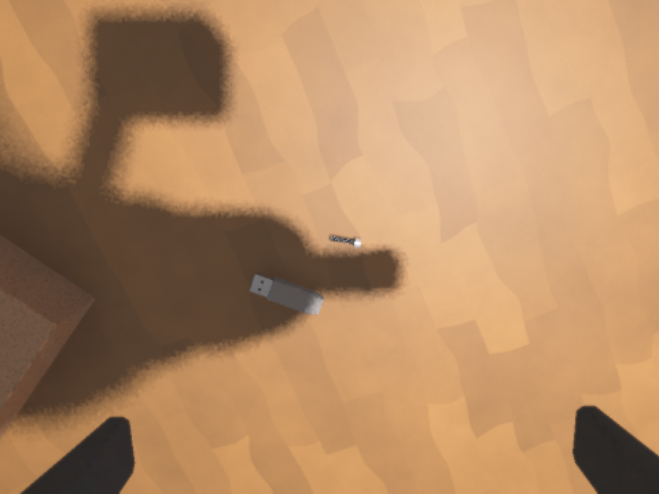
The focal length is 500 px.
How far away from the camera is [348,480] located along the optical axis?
349 millimetres

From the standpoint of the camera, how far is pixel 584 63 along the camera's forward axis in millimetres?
267

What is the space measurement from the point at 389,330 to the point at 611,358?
0.15 m

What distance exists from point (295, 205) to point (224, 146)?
0.05 m

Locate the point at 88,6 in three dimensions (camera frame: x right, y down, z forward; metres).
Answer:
(-0.131, -0.131, 0.277)

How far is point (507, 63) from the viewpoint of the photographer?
270 mm

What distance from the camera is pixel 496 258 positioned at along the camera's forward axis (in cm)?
30.0

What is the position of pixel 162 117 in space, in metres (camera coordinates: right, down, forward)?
(-0.096, -0.075, 0.290)

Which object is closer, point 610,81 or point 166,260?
point 610,81

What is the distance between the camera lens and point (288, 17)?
0.27 m

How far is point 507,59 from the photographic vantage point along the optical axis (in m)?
0.27

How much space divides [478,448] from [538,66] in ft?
0.81

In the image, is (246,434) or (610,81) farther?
(246,434)

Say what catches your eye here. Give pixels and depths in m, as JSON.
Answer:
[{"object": "USB stick", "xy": [287, 294], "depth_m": 0.306}, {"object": "bolt", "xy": [348, 240], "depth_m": 0.298}]

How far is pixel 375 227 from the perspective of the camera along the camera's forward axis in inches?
11.78

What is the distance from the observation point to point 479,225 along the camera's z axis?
11.61 inches

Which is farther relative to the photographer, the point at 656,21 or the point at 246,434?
the point at 246,434

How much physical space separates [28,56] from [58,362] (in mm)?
191
